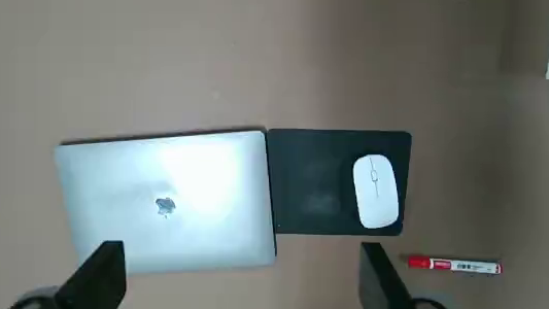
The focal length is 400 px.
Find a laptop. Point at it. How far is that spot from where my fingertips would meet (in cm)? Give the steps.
Where the fingertips would meet: at (245, 247), depth ~ 15.6 cm
Laptop: at (185, 200), depth ~ 59.0 cm
Ahead = object depth - fingertip depth = 59.0 - 15.6 = 43.4 cm
Right of the fingertips ~ -11.1 cm
Down from the fingertips ~ 7.1 cm
Total distance = sqrt(ahead**2 + right**2 + down**2) = sqrt(43.4**2 + (-11.1)**2 + 7.1**2) = 45.4 cm
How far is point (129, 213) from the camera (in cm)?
59.6
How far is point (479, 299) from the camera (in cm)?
62.8
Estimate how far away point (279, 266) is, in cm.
62.1
